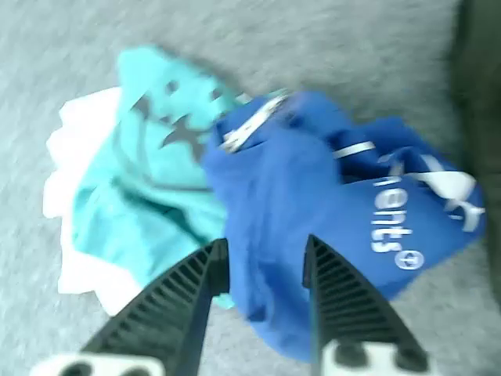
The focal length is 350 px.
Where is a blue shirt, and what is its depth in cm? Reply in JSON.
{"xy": [352, 219], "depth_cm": 20.8}
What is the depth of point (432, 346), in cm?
25.5
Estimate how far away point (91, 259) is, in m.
0.301
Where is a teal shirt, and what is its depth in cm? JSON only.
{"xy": [141, 180], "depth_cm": 25.9}
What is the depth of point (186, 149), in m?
0.268
